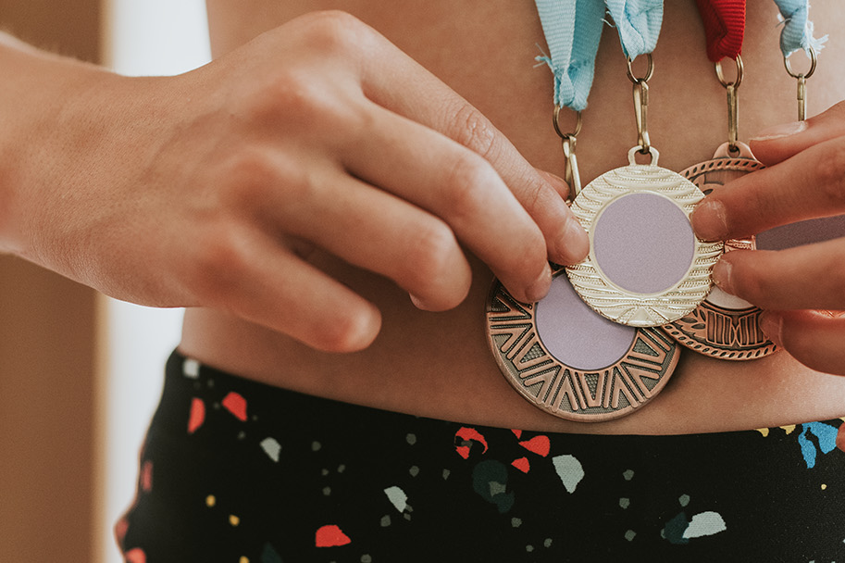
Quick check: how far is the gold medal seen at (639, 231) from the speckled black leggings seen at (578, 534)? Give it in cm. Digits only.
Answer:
8.6
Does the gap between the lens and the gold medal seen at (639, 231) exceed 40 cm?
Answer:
no
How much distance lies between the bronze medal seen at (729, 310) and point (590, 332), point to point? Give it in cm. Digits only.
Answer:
4.0
